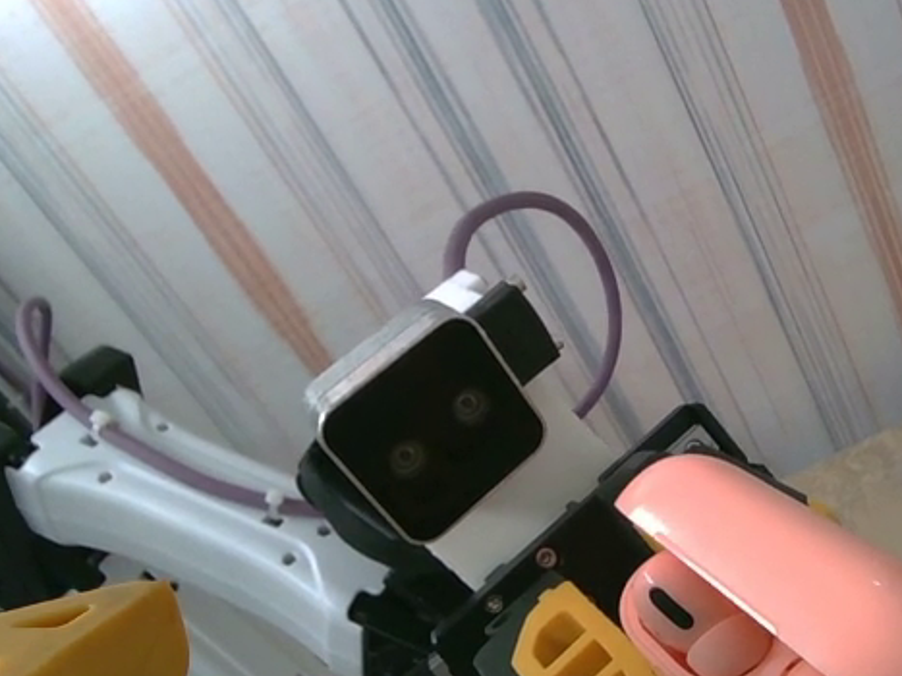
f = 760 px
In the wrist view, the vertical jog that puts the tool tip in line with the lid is 0.8 centimetres up.
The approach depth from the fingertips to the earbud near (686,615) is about 1.5 centimetres.
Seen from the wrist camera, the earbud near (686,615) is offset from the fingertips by 1.8 centimetres to the right.
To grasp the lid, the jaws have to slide right.
